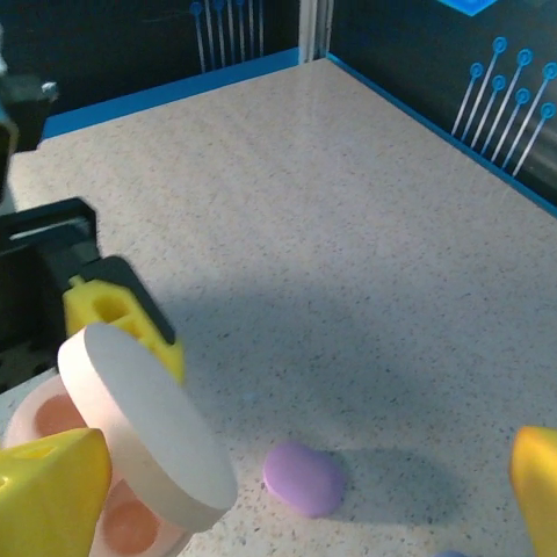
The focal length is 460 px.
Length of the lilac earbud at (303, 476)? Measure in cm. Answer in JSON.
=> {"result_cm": 5.9}
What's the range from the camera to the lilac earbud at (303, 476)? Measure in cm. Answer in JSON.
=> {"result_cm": 31.6}
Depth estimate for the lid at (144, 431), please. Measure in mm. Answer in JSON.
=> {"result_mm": 100}
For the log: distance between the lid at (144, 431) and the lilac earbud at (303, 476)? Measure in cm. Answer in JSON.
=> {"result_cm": 24.2}
